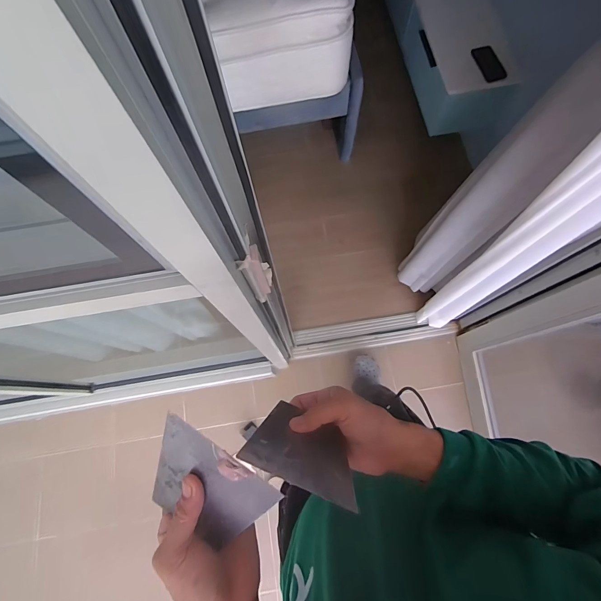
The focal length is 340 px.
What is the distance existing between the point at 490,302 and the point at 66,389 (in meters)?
1.475

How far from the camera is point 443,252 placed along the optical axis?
3.790 ft

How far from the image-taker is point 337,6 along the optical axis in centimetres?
101.1

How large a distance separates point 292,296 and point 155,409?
738 mm

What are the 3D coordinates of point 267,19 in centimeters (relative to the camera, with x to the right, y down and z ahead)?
(-10.2, -86.3, 104.2)

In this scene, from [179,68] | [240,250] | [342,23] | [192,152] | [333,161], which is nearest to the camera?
[179,68]

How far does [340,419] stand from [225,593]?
0.164m

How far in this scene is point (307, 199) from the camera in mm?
1476

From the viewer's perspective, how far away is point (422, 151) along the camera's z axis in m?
1.528

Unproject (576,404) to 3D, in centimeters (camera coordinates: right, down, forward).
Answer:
(111.2, 42.0, 135.8)

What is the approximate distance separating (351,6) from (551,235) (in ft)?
2.849

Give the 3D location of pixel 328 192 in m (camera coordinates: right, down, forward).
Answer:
(0.125, -0.473, 1.482)

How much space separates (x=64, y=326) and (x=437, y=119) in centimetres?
155.0

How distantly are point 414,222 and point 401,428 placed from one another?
4.321 ft

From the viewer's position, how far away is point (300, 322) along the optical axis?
4.933 feet

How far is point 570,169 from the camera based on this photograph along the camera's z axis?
0.588m

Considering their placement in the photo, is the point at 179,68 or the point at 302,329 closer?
the point at 179,68

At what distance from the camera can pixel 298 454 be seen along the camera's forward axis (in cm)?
31.2

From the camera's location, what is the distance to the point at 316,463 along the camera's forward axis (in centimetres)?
31.3

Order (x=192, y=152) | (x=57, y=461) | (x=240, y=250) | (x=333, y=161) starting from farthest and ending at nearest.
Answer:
1. (x=333, y=161)
2. (x=57, y=461)
3. (x=240, y=250)
4. (x=192, y=152)

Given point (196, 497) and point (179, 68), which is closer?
point (179, 68)

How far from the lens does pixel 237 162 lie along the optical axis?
324mm

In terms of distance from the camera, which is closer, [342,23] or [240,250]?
[240,250]
